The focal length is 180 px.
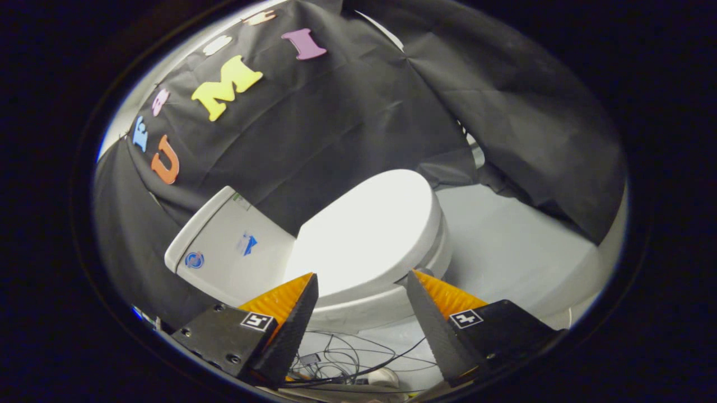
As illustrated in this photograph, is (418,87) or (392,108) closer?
(418,87)

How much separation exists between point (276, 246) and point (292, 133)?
0.699 meters

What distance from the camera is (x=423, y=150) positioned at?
1.004m

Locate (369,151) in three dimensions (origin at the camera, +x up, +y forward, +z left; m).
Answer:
(0.365, 1.045, -0.035)

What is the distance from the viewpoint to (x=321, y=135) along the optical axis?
92.3cm

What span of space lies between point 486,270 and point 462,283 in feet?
0.362

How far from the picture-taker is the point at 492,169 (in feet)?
2.827

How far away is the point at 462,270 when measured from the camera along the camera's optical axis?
58.7 cm

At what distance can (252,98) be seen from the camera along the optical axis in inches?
25.60

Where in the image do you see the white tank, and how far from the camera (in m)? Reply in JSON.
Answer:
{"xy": [224, 246], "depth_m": 0.364}

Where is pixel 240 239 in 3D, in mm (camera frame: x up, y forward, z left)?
(-119, 432, 363)

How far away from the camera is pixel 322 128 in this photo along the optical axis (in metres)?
0.902

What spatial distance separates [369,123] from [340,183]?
459mm

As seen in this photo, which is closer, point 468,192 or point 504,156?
point 504,156

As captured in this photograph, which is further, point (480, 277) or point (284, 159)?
point (284, 159)

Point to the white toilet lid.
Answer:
[367, 232]

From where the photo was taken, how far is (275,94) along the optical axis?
27.27 inches

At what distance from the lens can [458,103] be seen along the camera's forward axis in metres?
0.542

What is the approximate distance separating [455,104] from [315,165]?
83.1 cm
